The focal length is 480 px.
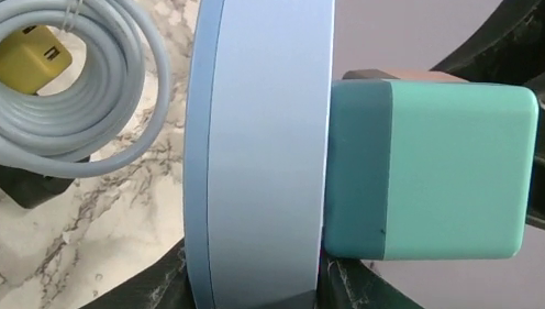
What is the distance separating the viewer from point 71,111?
10.14 inches

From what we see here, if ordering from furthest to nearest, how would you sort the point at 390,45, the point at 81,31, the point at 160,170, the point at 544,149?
the point at 390,45, the point at 160,170, the point at 81,31, the point at 544,149

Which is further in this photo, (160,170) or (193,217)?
(160,170)

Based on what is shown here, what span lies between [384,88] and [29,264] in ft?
0.926

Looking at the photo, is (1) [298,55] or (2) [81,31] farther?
(2) [81,31]

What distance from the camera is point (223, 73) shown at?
3.85 inches

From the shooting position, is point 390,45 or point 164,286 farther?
point 390,45

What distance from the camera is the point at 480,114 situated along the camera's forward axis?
9.9 centimetres

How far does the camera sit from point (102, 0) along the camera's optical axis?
0.239m

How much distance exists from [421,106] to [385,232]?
2.8 centimetres

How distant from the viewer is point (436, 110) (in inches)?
3.90

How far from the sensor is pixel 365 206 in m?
0.102

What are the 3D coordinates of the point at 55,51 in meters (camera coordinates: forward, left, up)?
(0.251, 0.112, 0.053)

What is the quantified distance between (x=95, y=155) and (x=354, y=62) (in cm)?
38.7

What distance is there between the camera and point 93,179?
0.368 meters

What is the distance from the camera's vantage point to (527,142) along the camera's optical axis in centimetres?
10.0

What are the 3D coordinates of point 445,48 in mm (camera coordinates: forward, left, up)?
(600, -219, 133)

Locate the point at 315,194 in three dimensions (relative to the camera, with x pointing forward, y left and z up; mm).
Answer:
(97, -9, -8)

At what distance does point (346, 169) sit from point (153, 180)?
0.343 meters

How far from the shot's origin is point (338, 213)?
0.340 feet

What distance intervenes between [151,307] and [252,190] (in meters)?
0.030

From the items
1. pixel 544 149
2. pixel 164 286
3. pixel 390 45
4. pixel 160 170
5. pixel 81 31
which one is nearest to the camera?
pixel 164 286
